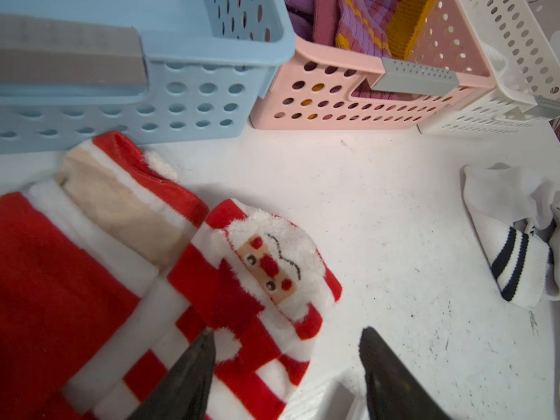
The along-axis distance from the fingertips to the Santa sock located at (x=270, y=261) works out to four centimetres.
